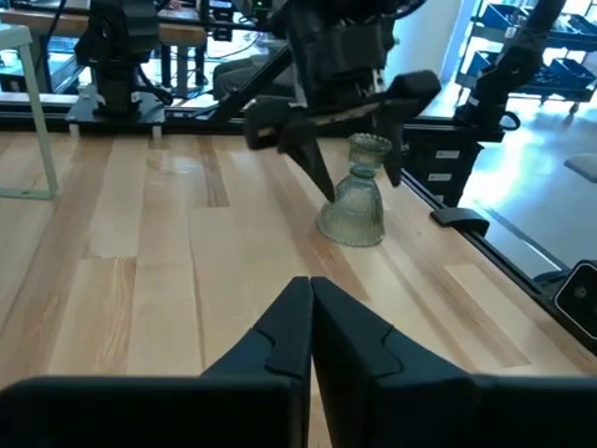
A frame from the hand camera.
Input: Which has the lower depth value, pixel <389, 215> or pixel <454, 125>?
A) pixel <389, 215>
B) pixel <454, 125>
Output: A
Input: how far apart pixel <126, 164> and pixel <389, 215>
A) 122 inches
B) 12 inches
C) 26 inches
D) 57 inches
Output: B
Input: I want to know how far pixel <251, 247> is from the camera.
A) 14 inches
B) 3 inches
C) 1 inch
D) 7 inches
Output: A
